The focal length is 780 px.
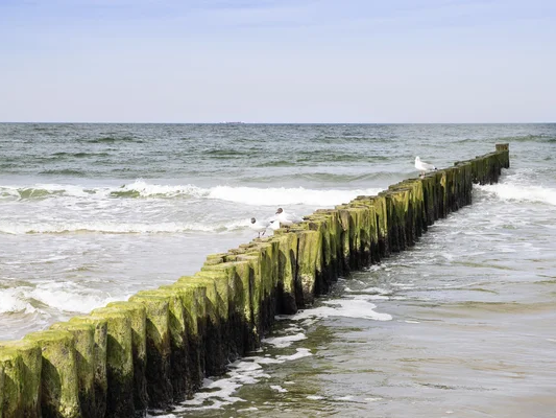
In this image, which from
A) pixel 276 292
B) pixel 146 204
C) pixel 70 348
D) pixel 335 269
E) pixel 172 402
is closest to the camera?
pixel 70 348

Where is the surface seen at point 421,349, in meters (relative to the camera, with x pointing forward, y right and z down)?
(6.35, 1.17, 1.14)

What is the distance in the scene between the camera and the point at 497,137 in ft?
182

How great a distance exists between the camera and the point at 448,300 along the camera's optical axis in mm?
8129

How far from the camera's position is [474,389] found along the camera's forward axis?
17.6 feet

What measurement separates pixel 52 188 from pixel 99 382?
1990cm

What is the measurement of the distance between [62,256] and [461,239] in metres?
6.19

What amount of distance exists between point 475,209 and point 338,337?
36.6ft

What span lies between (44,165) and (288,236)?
29005 millimetres

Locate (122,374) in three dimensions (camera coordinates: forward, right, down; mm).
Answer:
(4589, -910, 968)

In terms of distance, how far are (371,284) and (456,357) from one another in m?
2.92

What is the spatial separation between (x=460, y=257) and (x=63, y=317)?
555 centimetres

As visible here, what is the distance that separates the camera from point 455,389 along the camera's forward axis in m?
5.39

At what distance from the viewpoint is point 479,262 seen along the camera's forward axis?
10.3 m

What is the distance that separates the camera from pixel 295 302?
7647mm

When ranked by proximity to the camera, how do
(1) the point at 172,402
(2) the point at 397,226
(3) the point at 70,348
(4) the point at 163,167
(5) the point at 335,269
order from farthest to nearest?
(4) the point at 163,167, (2) the point at 397,226, (5) the point at 335,269, (1) the point at 172,402, (3) the point at 70,348

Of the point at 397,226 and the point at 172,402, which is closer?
the point at 172,402

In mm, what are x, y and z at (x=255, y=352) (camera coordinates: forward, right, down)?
(6284, -184, 1153)

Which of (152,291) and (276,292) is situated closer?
(152,291)

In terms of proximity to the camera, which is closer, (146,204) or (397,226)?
(397,226)

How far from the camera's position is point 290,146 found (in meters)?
46.3

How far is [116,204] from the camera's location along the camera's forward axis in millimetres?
19954

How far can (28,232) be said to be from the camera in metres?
14.6
